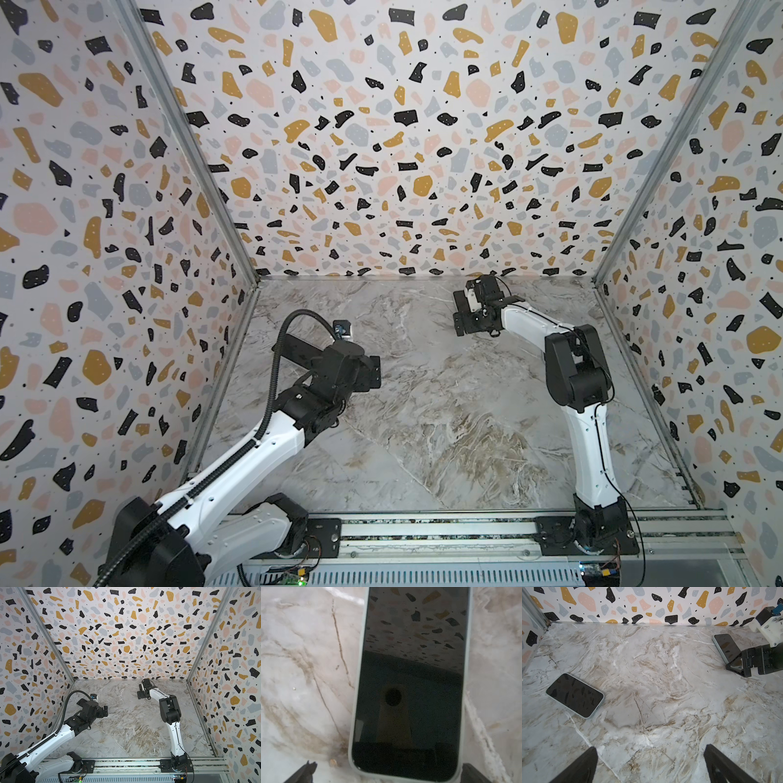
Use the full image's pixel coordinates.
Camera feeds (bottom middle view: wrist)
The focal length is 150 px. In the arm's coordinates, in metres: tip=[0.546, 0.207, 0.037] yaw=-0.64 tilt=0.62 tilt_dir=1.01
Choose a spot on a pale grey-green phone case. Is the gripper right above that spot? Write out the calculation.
Pale grey-green phone case: at (359, 691)
Going straight down, the gripper lands at: (386, 769)
Error right in the image ≈ -0.019 m
Error up in the image ≈ 0.047 m
Image right, in the arm's axes = (cos(yaw), sin(yaw)) = (cos(-0.64), sin(-0.64)) = (0.802, -0.597)
Image up, in the arm's axes = (-sin(yaw), cos(yaw)) = (0.597, 0.802)
Move = error right * image right + error up * image up = -0.019 * (0.802, -0.597) + 0.047 * (0.597, 0.802) = (0.013, 0.049) m
Target = tip + move = (0.546, 0.207) + (0.013, 0.049) = (0.559, 0.256) m
Length of the move = sqrt(0.013^2 + 0.049^2) = 0.051 m
Lined up (within 0.02 m)? 0.051 >= 0.02, so no
